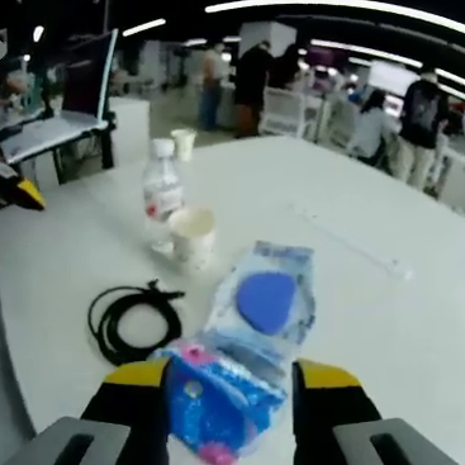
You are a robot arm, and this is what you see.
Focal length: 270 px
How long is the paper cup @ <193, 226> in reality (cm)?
9 cm
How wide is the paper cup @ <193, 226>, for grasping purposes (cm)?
5 cm
